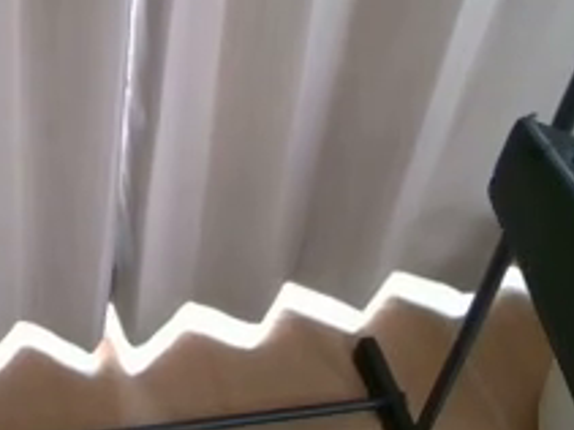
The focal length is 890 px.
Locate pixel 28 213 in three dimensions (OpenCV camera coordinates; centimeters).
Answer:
(-36.9, -0.2, 122.7)

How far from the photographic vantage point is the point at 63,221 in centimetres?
122.2

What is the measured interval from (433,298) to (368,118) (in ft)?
1.544

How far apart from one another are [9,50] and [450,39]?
0.550 metres

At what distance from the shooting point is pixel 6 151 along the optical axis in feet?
3.695

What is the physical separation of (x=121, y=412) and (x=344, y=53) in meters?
0.635

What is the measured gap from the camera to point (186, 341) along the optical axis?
149.4cm

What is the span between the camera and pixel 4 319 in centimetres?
135.7

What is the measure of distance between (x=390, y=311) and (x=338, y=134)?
42.6 cm

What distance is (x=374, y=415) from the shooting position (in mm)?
1454

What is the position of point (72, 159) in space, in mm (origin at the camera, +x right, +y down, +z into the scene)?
(-282, -74, 1137)

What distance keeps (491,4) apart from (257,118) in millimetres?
319

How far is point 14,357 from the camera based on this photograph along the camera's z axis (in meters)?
1.395

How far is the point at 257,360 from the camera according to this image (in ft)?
4.884

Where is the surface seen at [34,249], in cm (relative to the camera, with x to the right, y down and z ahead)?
(-37.5, 5.0, 127.5)

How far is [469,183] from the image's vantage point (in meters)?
1.463

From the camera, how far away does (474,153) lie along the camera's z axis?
1411 mm

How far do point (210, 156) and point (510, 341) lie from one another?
67.5 cm
